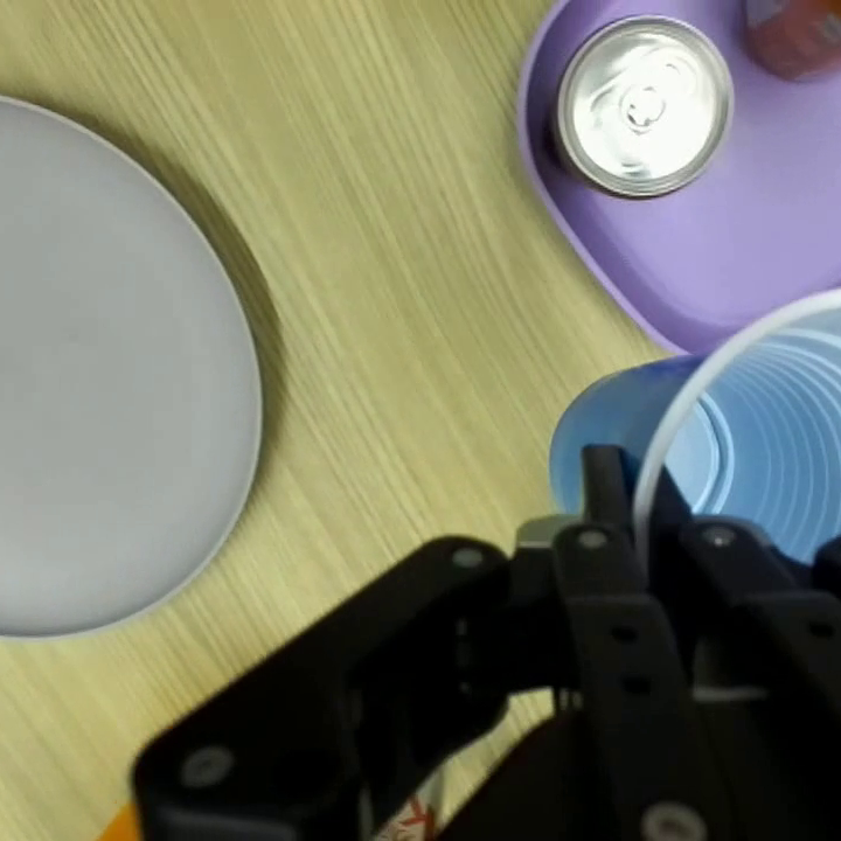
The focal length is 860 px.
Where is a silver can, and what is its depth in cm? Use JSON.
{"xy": [647, 83], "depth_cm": 27.0}
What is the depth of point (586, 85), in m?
0.275
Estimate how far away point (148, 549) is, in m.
0.431
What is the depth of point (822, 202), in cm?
37.8
